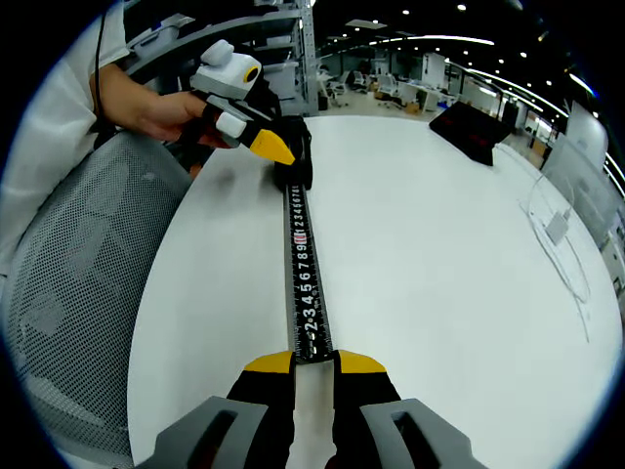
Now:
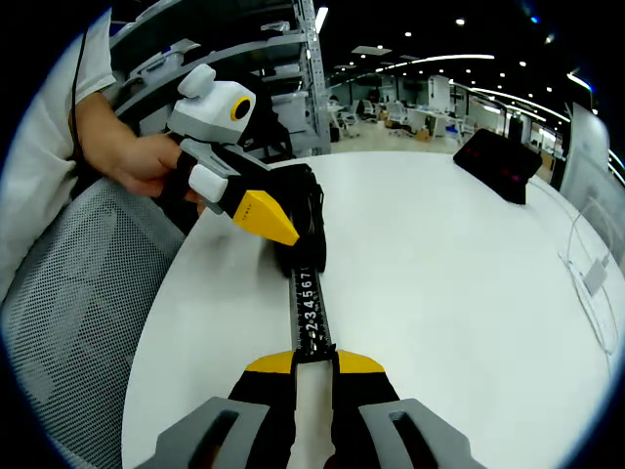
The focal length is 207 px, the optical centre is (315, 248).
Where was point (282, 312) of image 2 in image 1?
[281, 216]
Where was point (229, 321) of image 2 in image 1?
[239, 226]
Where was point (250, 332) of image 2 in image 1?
[256, 230]
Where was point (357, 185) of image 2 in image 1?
[340, 139]
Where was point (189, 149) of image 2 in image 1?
[215, 101]
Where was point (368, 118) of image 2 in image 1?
[358, 89]
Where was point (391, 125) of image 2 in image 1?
[380, 97]
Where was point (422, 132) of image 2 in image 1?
[412, 105]
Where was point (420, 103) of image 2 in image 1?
[412, 77]
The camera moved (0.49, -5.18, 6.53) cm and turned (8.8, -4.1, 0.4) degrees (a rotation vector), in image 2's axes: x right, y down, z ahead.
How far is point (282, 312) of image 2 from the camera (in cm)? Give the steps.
In image 1: (281, 216)
Lens distortion: small
Without the rotation = (281, 216) rotated by (-8.8, 4.1, -0.4) degrees = (296, 248)
Disparity in y = 248 - 312 = -64 px
Pixels from centre = 248 - 248 = 0 px
Depth = (focal length × move down - pixels from centre × move ahead) / disparity = (207 × (-5.18) - 0 × 6.53) / (-64) = (-1072.26 - 0) / (-64) = -1072.26 / (-64) = 16.8 cm
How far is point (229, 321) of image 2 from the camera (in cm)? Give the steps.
In image 1: (239, 226)
Lens distortion: too large to triangulate
Estimated depth ≈ 15.5 cm
